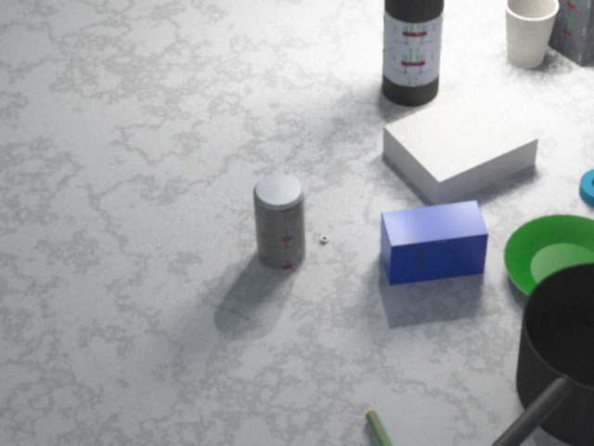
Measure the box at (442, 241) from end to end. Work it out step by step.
Physical size: about 14.5 cm
Edges: (379, 249), (487, 236)
Apparent size = sqrt((487 - 379)^2 + (249 - 236)^2) = 109 px
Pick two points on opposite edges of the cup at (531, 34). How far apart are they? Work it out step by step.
Physical size: about 6.6 cm
Edges: (506, 34), (549, 34)
Apparent size = 549 - 506 = 43 px
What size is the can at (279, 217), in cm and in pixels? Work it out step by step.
Physical size: about 13.2 cm
Edges: (278, 174), (281, 269)
Apparent size = sqrt((281 - 278)^2 + (269 - 174)^2) = 95 px
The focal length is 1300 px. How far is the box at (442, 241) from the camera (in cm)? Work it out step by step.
Distance = focal length * physical size / apparent size = 1300 * 14.5 / 109 = 172.9 cm
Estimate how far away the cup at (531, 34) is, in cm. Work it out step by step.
Distance = focal length * physical size / apparent size = 1300 * 6.6 / 43 = 199.5 cm
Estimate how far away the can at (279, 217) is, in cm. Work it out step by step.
Distance = focal length * physical size / apparent size = 1300 * 13.2 / 95 = 180.6 cm
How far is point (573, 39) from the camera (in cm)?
201.0
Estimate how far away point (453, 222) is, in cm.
168.4
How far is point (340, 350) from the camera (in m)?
1.634
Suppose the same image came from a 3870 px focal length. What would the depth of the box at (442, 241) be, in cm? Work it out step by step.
Distance = focal length * physical size / apparent size = 3870 * 14.5 / 109 = 514.8 cm
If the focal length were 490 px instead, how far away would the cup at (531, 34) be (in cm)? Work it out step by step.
Distance = focal length * physical size / apparent size = 490 * 6.6 / 43 = 75.2 cm
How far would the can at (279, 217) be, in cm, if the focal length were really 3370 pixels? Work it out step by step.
Distance = focal length * physical size / apparent size = 3370 * 13.2 / 95 = 468.3 cm
